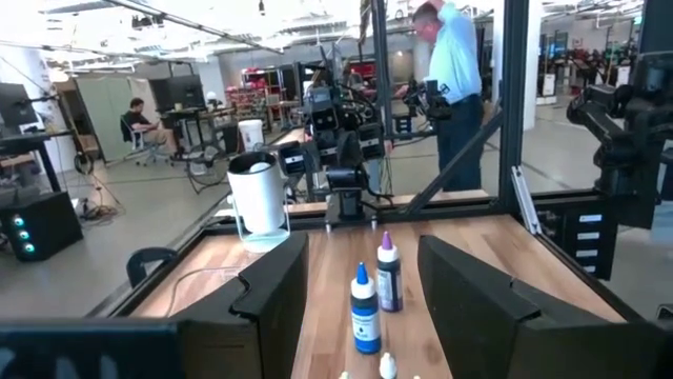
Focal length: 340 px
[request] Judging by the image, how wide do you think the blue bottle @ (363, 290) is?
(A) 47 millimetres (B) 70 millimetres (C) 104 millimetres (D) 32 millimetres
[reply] D
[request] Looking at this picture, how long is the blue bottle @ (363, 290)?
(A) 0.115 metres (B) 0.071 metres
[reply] A
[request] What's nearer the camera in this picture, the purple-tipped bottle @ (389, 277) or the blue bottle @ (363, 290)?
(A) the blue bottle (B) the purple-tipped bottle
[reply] A
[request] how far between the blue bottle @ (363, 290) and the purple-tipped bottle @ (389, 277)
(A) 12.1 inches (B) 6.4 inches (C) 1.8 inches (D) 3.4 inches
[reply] D
